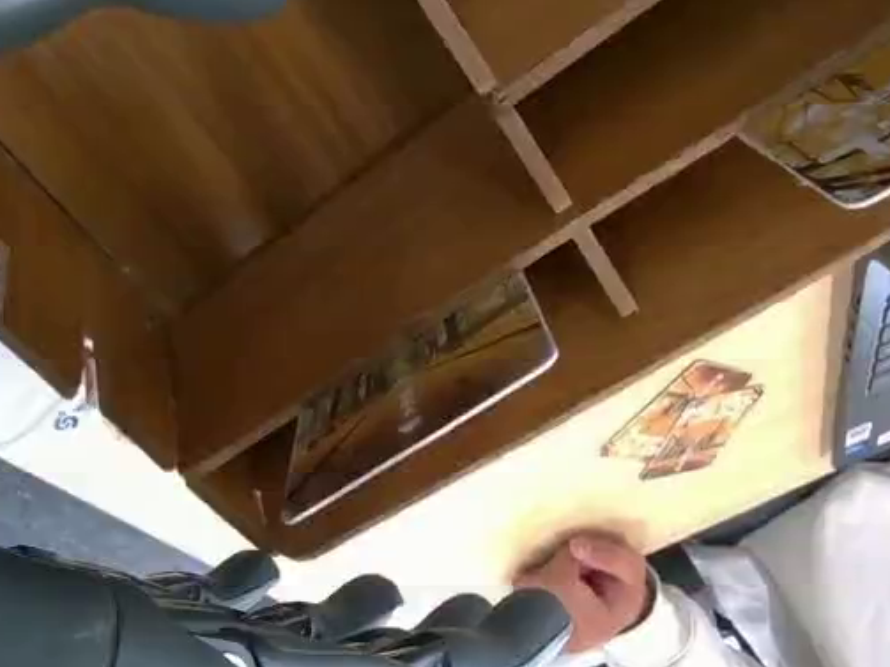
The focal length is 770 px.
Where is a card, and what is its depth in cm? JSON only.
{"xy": [708, 379], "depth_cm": 42.9}
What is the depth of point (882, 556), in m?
0.821
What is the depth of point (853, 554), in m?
0.828
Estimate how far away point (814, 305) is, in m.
0.396
